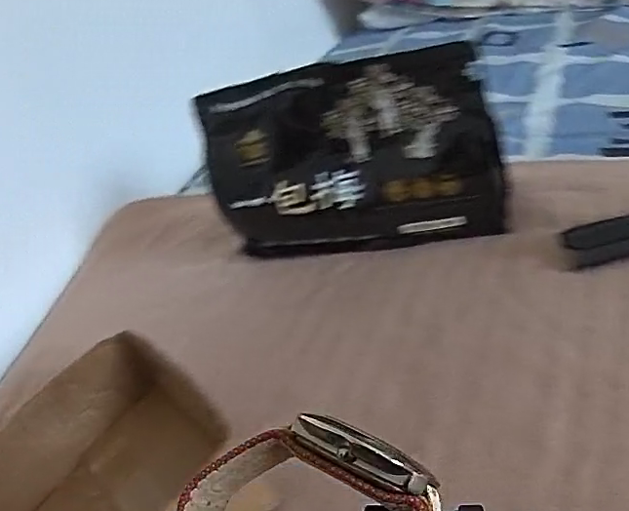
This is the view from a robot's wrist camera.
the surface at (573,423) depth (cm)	29.1
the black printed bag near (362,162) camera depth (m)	0.456
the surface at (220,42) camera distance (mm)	880
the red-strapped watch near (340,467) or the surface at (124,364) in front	red-strapped watch near (340,467)
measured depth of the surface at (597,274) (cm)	37.6
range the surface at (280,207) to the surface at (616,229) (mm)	259
